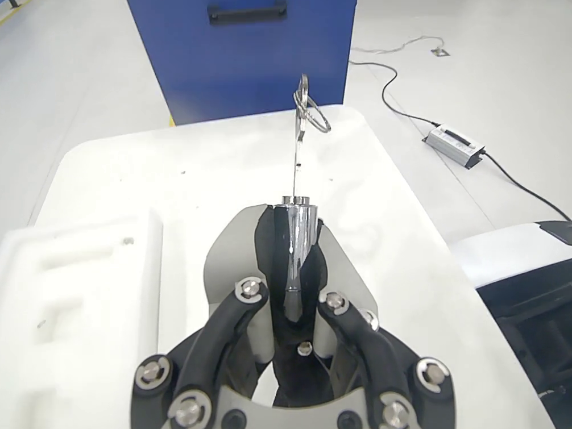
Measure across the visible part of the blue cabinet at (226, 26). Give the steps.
Real size ~ 40.2 cm
Endpoints: (141, 38), (354, 9)
Size in the image = sqrt((354 - 141)**2 + (38 - 9)**2) = 215 px
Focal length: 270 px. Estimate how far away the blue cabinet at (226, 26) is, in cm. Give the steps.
Distance = focal length * real size / size in the image = 270 * 40.2 / 215 = 50.5 cm
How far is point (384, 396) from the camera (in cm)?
6.1
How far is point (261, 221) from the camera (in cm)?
10.5
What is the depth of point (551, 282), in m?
0.62
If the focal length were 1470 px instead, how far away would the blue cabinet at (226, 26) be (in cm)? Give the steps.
Distance = focal length * real size / size in the image = 1470 * 40.2 / 215 = 274.9 cm
